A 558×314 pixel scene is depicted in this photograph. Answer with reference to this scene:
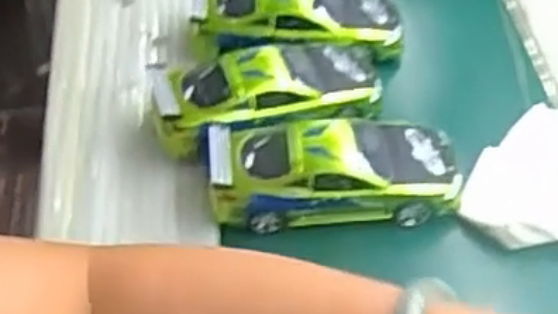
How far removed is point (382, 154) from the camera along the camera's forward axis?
0.49 meters

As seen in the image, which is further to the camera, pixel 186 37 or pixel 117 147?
pixel 186 37

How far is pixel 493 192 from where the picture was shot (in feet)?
1.62

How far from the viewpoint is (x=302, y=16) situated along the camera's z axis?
1.798ft

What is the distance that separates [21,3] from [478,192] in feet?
1.96

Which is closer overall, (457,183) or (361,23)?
(457,183)

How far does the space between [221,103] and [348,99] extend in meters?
0.07

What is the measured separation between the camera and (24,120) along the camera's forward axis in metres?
0.78

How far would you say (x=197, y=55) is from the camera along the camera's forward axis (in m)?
0.56

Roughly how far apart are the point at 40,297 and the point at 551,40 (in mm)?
386

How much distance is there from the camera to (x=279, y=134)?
48.6 cm

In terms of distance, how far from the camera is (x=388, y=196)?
46.9 cm

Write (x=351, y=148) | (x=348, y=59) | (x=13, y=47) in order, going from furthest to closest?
(x=13, y=47) > (x=348, y=59) > (x=351, y=148)

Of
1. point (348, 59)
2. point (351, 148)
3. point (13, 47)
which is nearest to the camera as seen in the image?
point (351, 148)

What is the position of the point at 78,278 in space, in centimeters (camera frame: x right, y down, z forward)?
(-8.0, 4.8, 36.4)

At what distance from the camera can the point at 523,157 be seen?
0.51 metres

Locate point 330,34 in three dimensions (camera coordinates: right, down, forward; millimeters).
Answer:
(31, -74, 546)

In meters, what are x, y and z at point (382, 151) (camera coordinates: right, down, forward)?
(0.055, -0.003, 0.487)

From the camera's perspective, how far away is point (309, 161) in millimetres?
462

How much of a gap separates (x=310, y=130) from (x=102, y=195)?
11.9cm

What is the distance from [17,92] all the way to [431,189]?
0.54 meters

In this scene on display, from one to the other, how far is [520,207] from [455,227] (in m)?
0.04

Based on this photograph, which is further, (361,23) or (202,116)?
(361,23)
